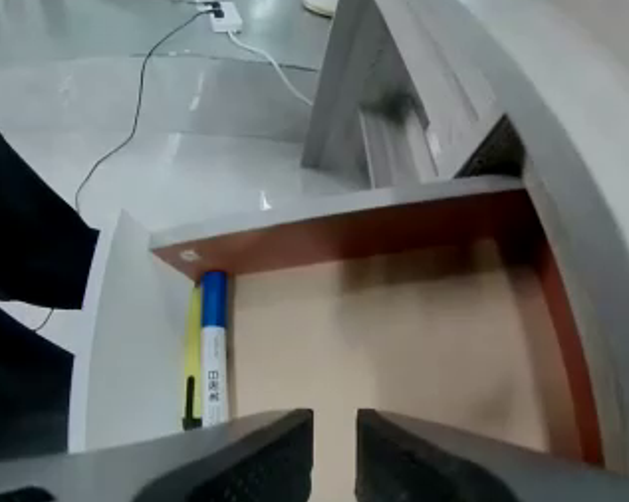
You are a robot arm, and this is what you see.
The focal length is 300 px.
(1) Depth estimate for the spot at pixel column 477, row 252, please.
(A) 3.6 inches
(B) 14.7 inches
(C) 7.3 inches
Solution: (C) 7.3 inches
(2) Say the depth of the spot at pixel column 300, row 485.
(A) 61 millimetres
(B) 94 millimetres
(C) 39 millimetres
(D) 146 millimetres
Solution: (B) 94 millimetres
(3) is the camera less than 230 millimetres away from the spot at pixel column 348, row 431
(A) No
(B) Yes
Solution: (B) Yes
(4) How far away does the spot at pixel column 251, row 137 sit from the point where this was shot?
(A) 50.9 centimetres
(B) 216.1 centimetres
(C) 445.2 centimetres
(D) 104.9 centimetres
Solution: (D) 104.9 centimetres
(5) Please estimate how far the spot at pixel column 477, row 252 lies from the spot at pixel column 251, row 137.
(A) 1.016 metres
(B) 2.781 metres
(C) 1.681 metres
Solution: (A) 1.016 metres
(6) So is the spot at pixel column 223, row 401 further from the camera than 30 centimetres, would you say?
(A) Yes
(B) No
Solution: (B) No
